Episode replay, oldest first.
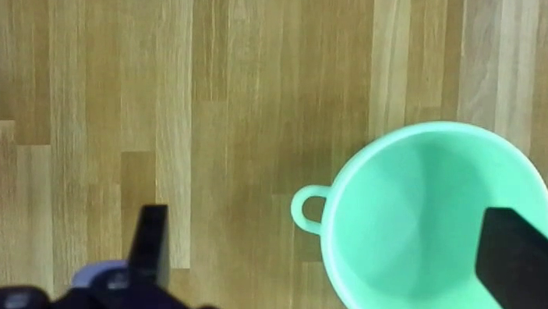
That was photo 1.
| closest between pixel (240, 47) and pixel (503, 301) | pixel (503, 301) |
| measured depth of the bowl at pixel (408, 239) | 456mm |
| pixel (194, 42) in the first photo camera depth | 431mm |
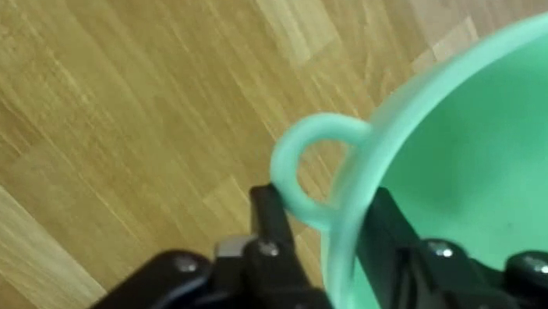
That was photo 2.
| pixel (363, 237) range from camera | 169mm |
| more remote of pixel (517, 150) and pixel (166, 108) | pixel (166, 108) |
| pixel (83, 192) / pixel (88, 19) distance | 77mm |
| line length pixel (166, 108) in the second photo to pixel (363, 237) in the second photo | 124mm |
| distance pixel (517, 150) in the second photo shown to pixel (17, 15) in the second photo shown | 198mm |
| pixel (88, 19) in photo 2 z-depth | 230mm |
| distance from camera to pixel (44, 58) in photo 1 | 422mm |
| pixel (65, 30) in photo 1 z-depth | 421mm |
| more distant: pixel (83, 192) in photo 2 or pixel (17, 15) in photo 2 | pixel (83, 192) in photo 2 |
